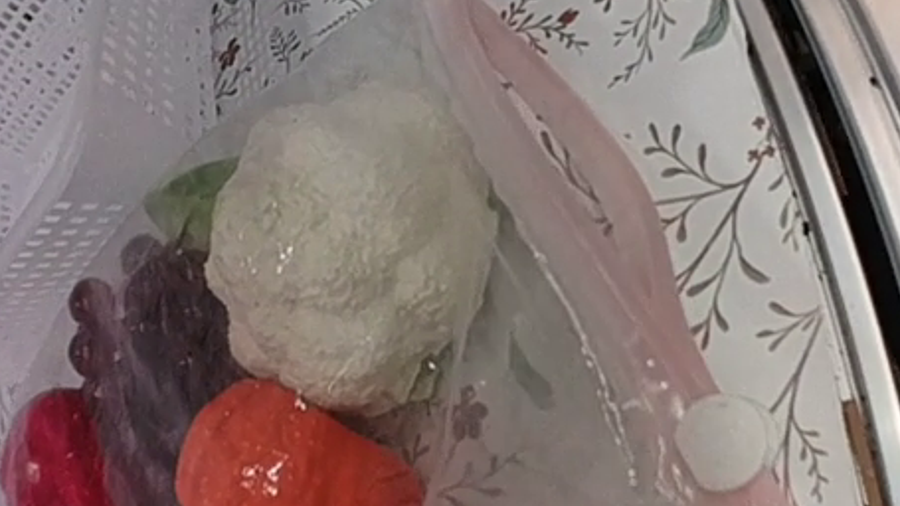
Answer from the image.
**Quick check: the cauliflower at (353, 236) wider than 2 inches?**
yes

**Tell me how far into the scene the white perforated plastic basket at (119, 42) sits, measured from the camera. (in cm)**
24.3 centimetres

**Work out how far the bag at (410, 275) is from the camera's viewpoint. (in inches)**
7.5 inches

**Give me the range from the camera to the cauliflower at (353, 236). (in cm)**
18.5 centimetres

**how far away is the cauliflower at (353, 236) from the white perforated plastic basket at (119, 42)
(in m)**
0.162 metres

